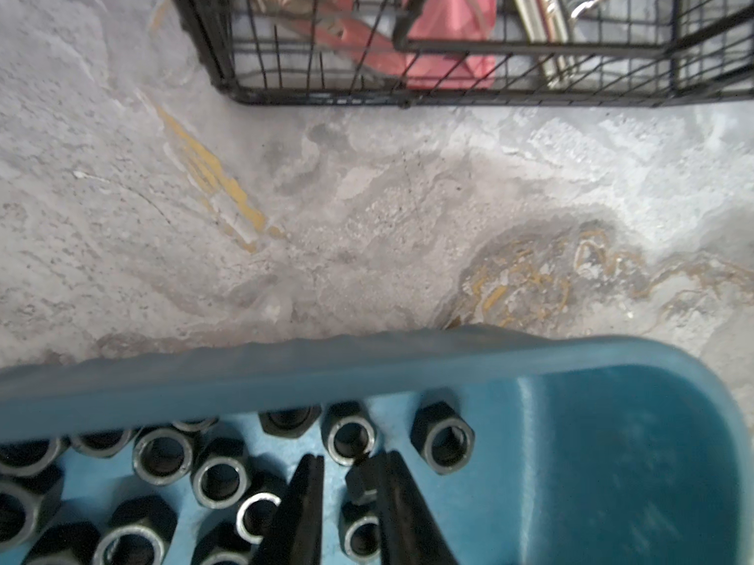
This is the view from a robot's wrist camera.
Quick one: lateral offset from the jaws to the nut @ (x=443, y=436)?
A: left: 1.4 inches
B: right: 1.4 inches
B
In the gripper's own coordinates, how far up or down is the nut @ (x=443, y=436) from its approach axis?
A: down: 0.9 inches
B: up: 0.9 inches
A
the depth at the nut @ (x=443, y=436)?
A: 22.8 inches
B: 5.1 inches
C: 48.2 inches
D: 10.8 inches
B
